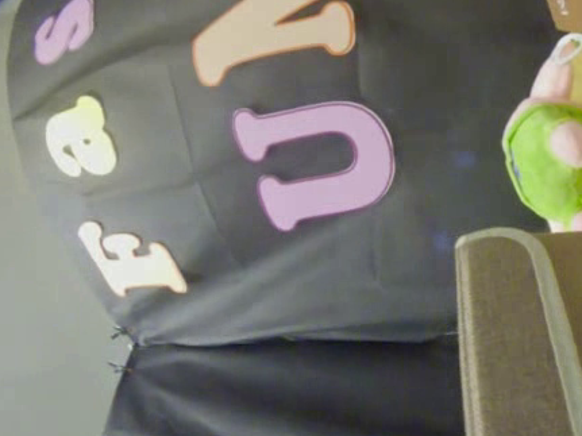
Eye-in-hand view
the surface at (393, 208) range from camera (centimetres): 87.9
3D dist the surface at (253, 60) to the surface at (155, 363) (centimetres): 94.6
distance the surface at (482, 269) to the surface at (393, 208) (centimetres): 68.1
